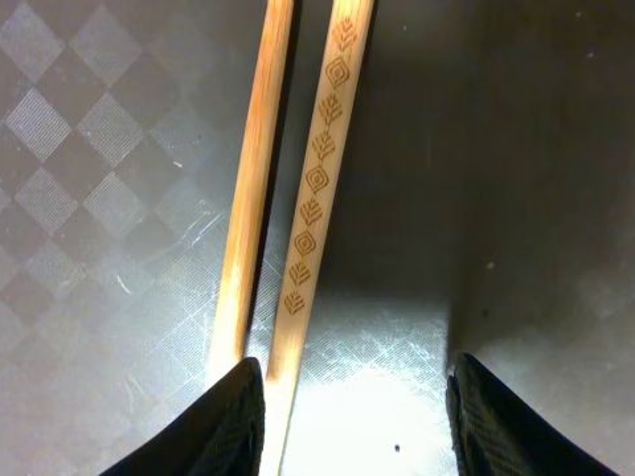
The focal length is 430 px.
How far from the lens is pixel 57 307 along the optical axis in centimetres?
11.8

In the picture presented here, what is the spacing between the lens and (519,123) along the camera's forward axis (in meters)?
0.089

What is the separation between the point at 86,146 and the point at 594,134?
0.115 m

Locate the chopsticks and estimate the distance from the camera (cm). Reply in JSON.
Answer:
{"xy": [314, 198], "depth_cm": 9.9}

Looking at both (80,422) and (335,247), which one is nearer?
(335,247)

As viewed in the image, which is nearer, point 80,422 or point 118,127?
point 118,127

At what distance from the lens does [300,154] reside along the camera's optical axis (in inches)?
3.84

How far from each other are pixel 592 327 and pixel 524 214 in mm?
33

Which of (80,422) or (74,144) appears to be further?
(80,422)

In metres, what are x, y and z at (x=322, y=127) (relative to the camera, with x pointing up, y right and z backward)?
(0.024, 0.001, -0.094)

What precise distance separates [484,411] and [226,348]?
2.53 inches

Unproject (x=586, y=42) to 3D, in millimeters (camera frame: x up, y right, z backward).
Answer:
(40, 55, -83)

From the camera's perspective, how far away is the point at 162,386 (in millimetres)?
120

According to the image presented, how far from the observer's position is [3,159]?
10.9 cm

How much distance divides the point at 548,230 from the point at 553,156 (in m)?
0.017

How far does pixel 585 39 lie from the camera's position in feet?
0.271

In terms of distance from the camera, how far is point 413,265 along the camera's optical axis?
10.0 centimetres

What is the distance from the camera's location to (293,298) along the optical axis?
105 mm
